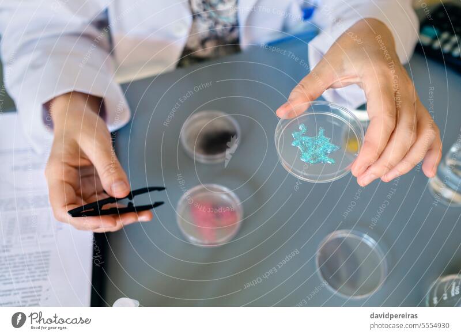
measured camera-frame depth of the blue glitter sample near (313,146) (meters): 0.57
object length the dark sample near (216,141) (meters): 0.05
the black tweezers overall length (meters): 0.12
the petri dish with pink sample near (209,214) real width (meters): 0.08
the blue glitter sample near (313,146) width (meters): 0.04
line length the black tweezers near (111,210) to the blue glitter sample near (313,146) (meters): 0.25
